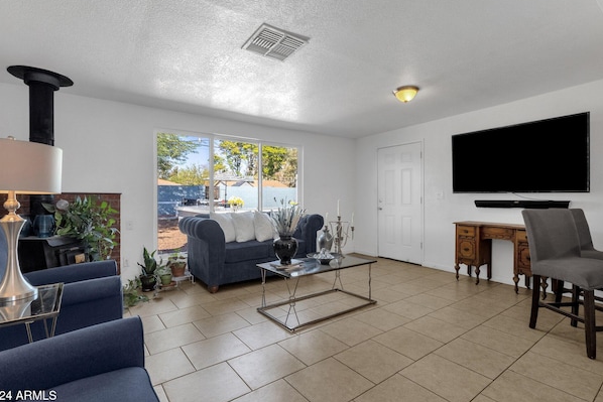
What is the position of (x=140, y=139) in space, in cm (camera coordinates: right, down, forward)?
(-205, -78, 383)

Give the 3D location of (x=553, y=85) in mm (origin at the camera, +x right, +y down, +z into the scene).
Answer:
(2666, -1228, 3099)

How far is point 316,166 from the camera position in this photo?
18.0 feet

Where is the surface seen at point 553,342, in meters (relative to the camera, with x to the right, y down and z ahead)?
(1.90, 1.07, 2.22)

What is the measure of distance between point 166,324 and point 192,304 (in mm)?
487

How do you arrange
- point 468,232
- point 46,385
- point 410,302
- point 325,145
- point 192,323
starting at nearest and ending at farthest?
point 46,385 < point 192,323 < point 410,302 < point 468,232 < point 325,145

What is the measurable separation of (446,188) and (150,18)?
4100 mm

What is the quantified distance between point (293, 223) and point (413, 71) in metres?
1.81

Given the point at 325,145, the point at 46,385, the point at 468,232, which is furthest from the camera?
the point at 325,145

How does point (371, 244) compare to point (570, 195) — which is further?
point (371, 244)

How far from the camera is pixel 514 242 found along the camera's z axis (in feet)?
11.0

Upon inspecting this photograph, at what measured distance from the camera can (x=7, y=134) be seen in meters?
3.09

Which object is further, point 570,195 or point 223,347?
point 570,195

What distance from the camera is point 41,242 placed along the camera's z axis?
2.49m

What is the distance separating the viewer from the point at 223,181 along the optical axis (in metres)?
4.54

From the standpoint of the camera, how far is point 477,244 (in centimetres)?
366

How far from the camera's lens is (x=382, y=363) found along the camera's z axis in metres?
1.95

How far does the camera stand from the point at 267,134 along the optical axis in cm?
491

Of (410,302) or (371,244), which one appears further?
(371,244)

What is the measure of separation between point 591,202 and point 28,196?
18.8 ft

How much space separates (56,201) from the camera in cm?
307

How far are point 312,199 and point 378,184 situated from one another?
4.17 ft

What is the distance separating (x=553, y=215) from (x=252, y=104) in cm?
329
